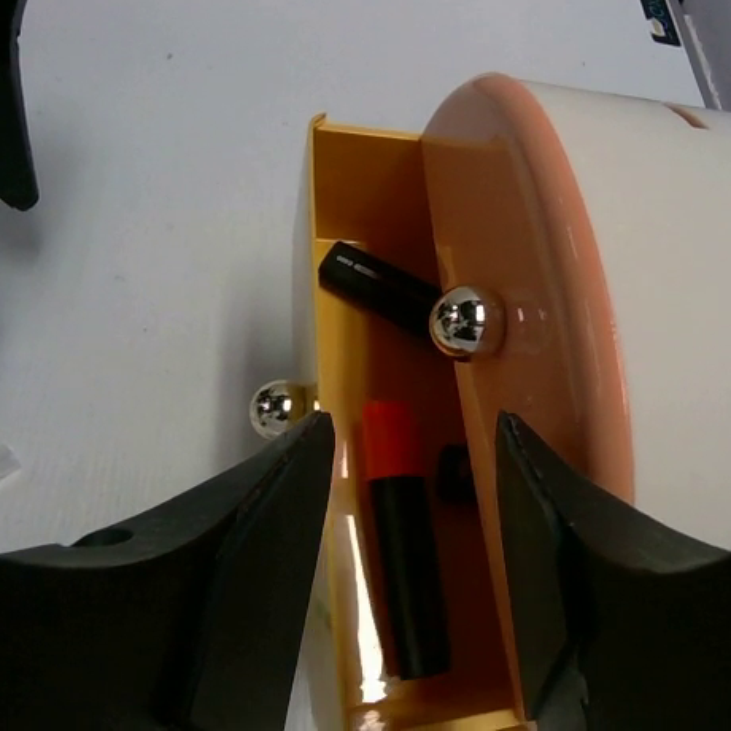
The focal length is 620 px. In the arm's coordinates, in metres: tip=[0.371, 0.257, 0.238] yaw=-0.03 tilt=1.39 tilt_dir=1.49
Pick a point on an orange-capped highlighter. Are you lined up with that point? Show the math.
Orange-capped highlighter: at (394, 461)
Where the gripper would land, going straight down: (347, 525)
Gap right in the picture ≈ 0.014 m
Gap up in the picture ≈ 0.022 m
Picture right, in the arm's axes = (cos(yaw), sin(yaw)) = (cos(-0.03), sin(-0.03)) = (1.000, -0.030)
Picture up, in the arm's axes = (-sin(yaw), cos(yaw)) = (0.030, 1.000)
Move = gap right × picture right + gap up × picture up = 0.014 × (1.000, -0.030) + 0.022 × (0.030, 1.000) = (0.015, 0.022) m
Goal = tip + move = (0.371, 0.257) + (0.015, 0.022) = (0.386, 0.279) m
Distance to move = √(0.015² + 0.022²) = 0.027 m
Lined up (within 0.02 m)? 0.027 ≥ 0.02, so no
